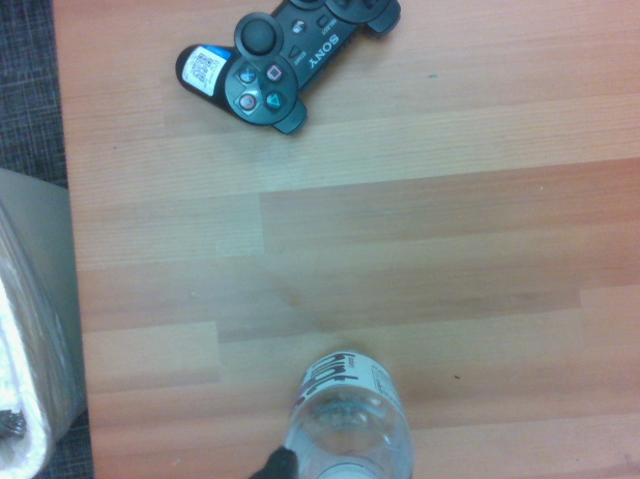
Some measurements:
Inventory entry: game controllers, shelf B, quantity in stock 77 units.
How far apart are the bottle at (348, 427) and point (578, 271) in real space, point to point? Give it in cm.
Approximately 22.5cm.
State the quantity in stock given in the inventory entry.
The inventory entry lists 77 units in stock.
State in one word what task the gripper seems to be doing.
Grasping
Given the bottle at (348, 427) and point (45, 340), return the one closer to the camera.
The bottle at (348, 427).
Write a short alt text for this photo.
A game controller and a clear plastic bottle sit on a wooden tabletop, seen from above.
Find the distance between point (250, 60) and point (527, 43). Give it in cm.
Approximately 19.1cm.
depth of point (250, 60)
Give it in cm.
Approximately 39.3cm.
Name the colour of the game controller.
Black
